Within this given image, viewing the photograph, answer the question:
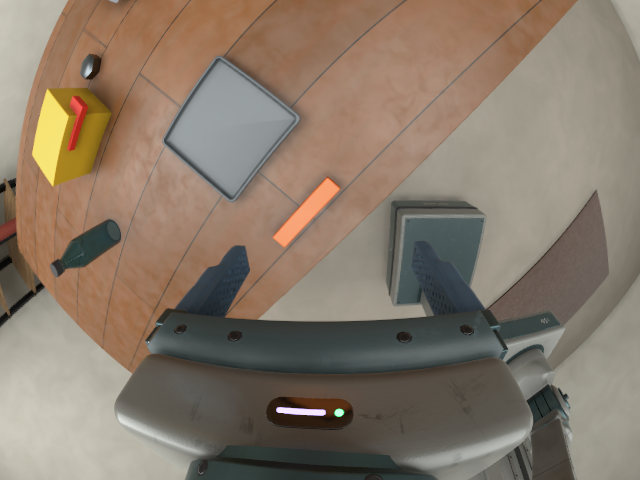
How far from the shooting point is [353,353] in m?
0.063

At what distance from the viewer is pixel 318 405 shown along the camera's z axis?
4.7cm

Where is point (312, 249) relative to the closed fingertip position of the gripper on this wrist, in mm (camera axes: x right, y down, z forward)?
(-18, 5, 249)

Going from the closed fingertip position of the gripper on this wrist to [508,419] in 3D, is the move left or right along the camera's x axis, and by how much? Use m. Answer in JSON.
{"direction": "right", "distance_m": 0.036}

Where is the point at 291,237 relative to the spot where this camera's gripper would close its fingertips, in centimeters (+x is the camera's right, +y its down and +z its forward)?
(-5.1, -1.5, 22.8)

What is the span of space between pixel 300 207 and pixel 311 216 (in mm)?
21

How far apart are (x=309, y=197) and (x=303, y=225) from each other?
45 millimetres

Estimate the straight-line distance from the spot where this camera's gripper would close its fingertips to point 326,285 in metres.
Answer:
1.331

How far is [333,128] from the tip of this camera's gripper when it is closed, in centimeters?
23.9

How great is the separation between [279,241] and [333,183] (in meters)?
0.125

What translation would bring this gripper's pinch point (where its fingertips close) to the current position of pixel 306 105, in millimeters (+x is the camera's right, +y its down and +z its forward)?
(-25, -201, 157)

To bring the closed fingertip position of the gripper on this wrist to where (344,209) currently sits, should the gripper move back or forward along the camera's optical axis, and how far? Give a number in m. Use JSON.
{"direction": "forward", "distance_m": 0.218}

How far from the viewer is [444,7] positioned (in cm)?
23.2

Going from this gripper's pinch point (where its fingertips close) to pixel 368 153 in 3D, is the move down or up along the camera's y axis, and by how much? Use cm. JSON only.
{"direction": "up", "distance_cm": 13.6}

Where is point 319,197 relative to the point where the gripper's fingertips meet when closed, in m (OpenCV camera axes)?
(-0.007, -0.073, 0.199)

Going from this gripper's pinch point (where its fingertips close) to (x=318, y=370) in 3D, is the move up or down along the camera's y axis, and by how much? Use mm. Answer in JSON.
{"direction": "down", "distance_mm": 22}

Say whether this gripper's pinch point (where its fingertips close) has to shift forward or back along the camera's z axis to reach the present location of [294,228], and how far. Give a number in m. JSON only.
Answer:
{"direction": "forward", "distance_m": 0.222}

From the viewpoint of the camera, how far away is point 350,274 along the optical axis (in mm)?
1428

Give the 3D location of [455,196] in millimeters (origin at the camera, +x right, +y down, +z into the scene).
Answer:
(724, -232, 1197)

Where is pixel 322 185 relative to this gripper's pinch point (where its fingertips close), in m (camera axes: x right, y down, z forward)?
(-0.002, -0.089, 0.192)
